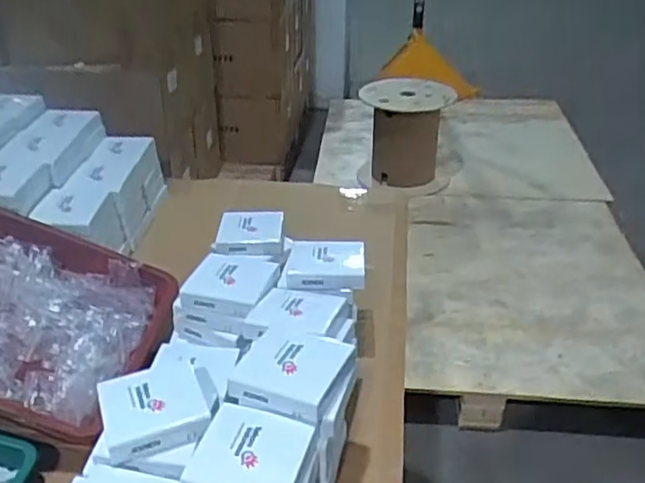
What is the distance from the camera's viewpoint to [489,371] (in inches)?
64.03

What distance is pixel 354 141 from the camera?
248.4cm

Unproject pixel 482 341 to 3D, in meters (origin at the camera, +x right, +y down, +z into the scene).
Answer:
(0.416, 0.262, 1.714)

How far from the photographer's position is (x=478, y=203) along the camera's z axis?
7.396 ft

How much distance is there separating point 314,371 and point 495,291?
1464 mm

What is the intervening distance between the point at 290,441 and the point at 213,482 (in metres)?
0.069

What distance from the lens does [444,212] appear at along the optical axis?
2.182 m

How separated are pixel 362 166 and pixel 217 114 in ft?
2.268

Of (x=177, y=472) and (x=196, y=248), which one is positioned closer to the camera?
(x=177, y=472)

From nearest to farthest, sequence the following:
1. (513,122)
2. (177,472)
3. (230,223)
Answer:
(177,472) < (230,223) < (513,122)

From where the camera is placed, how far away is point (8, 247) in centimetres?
73.8

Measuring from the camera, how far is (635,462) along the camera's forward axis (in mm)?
1517

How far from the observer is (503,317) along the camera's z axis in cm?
180.3

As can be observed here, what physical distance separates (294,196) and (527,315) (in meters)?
1.007

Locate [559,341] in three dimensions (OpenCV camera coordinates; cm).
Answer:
(62.2, 26.5, 173.7)

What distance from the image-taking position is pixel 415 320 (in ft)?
5.780

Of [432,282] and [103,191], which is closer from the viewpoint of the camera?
[103,191]

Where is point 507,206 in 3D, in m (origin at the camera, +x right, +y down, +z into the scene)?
(0.638, -0.120, 2.290)

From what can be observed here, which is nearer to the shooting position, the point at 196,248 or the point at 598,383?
the point at 196,248

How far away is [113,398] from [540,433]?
4.207 feet

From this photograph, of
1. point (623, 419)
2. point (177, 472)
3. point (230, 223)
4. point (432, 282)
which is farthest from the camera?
point (432, 282)

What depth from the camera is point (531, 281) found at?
1.937 metres

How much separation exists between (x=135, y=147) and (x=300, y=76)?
133.2cm
